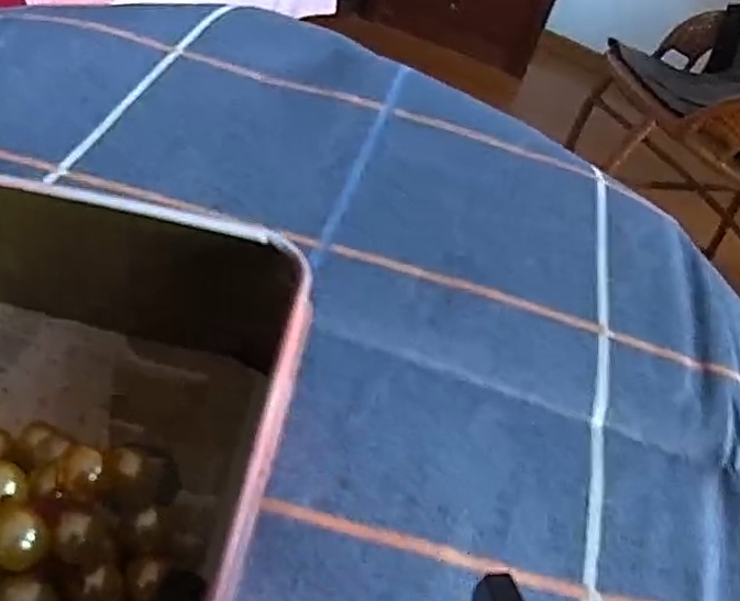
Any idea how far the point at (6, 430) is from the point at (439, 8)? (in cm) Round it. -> 202 cm
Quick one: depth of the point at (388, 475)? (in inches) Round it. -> 6 in
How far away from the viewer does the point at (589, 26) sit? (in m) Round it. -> 2.15 m
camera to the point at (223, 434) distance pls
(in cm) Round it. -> 14 cm
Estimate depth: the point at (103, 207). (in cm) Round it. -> 13 cm
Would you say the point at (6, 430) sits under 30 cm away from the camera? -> yes
